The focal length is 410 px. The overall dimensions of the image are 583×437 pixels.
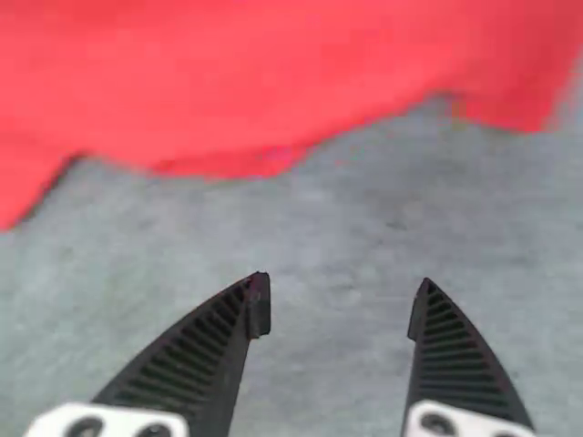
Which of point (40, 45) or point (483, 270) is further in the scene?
point (483, 270)

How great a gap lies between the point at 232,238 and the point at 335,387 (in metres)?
0.121

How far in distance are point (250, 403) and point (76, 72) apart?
0.211m

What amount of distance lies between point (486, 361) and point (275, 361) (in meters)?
0.184

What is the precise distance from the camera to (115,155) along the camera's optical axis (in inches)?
8.20

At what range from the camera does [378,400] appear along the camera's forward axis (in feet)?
0.900

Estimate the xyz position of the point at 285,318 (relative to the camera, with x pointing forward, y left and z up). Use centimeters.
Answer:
(24.7, 0.2, -6.1)

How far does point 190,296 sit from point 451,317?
162 millimetres

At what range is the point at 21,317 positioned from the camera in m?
0.225

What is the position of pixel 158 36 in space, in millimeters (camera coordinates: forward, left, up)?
(197, 61, 85)

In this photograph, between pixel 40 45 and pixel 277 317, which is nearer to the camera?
pixel 40 45

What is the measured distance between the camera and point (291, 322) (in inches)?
9.80

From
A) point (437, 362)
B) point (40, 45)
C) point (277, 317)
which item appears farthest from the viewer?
point (277, 317)

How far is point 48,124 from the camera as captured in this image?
0.659ft

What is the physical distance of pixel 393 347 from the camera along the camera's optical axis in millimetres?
266

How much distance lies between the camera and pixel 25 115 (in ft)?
0.650

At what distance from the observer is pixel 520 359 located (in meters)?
0.300

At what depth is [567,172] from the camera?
0.840 ft

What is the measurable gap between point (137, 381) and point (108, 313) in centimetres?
16.4

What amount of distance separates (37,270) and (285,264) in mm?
132

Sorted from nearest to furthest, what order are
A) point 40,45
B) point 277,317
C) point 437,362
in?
point 437,362 < point 40,45 < point 277,317

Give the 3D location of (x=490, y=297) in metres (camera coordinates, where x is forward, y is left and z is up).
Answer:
(0.276, -0.134, -0.054)
